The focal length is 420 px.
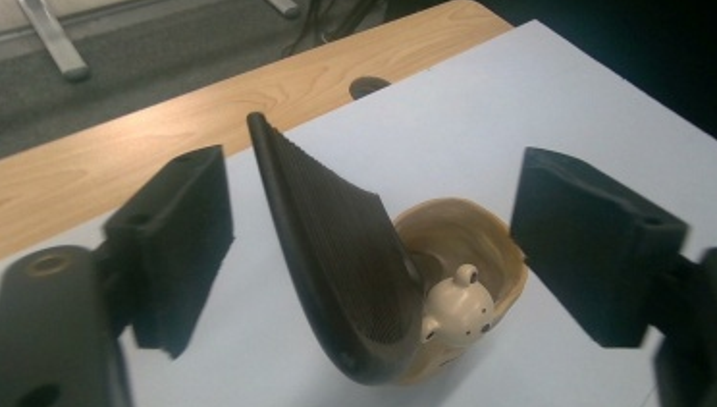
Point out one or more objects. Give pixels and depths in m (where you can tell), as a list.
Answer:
- cup [471, 272]: 0.163 m
- black ribbed scoop [342, 263]
- wooden edge strip [130, 135]: 0.330 m

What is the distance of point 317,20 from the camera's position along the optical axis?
4.885ft

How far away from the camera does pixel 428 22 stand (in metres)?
0.508

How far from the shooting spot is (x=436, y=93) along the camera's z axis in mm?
397

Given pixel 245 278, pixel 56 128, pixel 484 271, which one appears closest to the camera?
pixel 484 271

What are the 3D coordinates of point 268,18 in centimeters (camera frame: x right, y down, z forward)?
(-32.7, -67.2, 152.4)

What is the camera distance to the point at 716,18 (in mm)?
471

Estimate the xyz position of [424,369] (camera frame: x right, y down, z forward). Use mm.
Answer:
(33, 82, 206)

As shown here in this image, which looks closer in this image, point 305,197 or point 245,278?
point 305,197

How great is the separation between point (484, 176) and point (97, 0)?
1598mm

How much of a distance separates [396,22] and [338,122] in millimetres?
213

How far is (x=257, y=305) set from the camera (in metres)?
0.248

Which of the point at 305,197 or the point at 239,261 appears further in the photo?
the point at 239,261

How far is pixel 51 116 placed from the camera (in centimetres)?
110.1

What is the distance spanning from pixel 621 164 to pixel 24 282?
436 millimetres

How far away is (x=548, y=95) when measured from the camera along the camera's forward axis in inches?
16.79

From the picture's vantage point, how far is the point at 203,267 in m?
0.092

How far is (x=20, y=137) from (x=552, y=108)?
123.7cm
